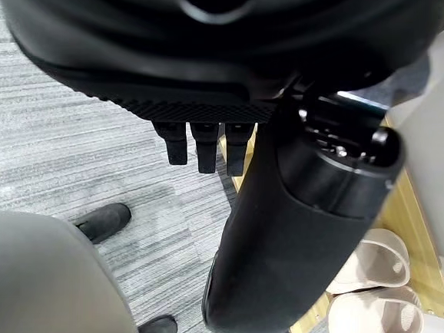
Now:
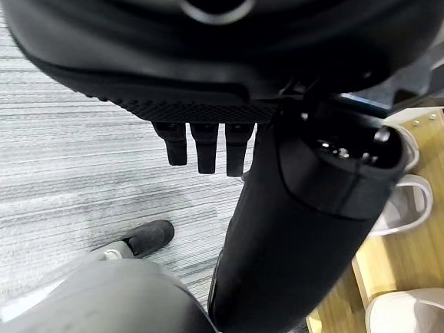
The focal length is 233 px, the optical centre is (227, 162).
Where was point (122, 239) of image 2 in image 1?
[74, 226]
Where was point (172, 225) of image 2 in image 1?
[127, 207]
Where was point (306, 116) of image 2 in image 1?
on the gripper
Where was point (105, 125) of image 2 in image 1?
[36, 109]
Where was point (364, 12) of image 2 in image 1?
on the gripper
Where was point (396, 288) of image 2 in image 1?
hidden
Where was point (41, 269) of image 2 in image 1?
out of view
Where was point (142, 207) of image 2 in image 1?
[91, 192]
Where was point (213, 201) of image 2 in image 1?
[169, 178]
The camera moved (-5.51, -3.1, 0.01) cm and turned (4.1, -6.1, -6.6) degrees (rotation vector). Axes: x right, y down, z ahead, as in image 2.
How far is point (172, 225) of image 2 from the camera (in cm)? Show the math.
In image 1: (127, 207)
Lens distortion: small
Without the rotation = (127, 207) rotated by (-4.1, 6.1, 6.6) degrees = (149, 212)
Shift in x = 149 - 172 = -23 px
Pixels from centre = 149 - 227 = -78 px
Depth = (focal length × move right - pixels from centre × move ahead) / shift = (233 × (-5.51) - (-78) × 0.01) / (-23) = (-1283.83 - (-0.78)) / (-23) = -1283.05 / (-23) = 55.8 cm
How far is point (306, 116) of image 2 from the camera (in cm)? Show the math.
In image 1: it moves with the camera, so can't triangulate
Depth by eye ≈ 5.5 cm
